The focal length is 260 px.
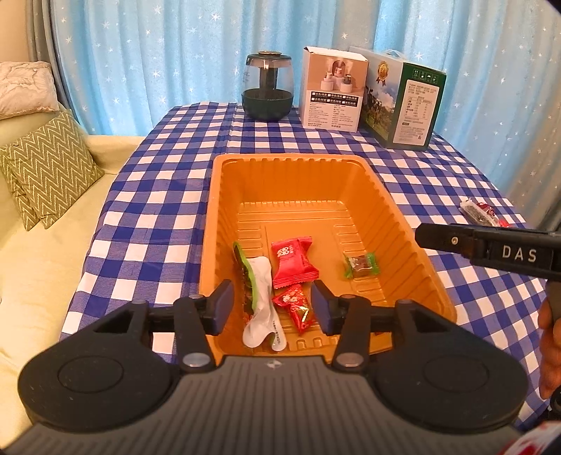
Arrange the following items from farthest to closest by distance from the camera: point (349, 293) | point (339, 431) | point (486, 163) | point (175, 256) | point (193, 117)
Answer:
point (486, 163)
point (193, 117)
point (175, 256)
point (349, 293)
point (339, 431)

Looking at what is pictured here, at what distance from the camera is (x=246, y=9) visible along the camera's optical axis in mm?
628

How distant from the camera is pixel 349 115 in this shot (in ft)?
1.824

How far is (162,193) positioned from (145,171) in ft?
0.271

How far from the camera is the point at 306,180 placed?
36.3 centimetres

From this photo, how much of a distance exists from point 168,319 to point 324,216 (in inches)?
11.63

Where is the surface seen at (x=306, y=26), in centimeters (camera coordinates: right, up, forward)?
(10.8, 65.0, 69.2)

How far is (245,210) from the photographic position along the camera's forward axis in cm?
35.7

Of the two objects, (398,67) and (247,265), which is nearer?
(247,265)

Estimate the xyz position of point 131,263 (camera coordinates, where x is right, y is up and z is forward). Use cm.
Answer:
(-17.1, -5.1, 28.0)

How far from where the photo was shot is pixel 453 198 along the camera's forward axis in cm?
41.5

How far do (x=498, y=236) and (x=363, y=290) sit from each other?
19.0 cm

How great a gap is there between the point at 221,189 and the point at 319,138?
324 mm

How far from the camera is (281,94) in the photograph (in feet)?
1.906

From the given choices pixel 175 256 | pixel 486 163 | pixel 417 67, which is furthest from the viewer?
pixel 486 163

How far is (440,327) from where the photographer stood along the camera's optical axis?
0.069 m

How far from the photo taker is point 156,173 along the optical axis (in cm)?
41.4

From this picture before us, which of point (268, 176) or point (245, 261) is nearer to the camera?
point (245, 261)

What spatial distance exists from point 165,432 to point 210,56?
980 millimetres

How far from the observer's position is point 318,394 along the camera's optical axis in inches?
1.90

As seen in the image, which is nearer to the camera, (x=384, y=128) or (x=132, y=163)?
(x=132, y=163)

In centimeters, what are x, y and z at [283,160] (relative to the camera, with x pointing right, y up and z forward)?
(1.3, 8.2, 34.5)
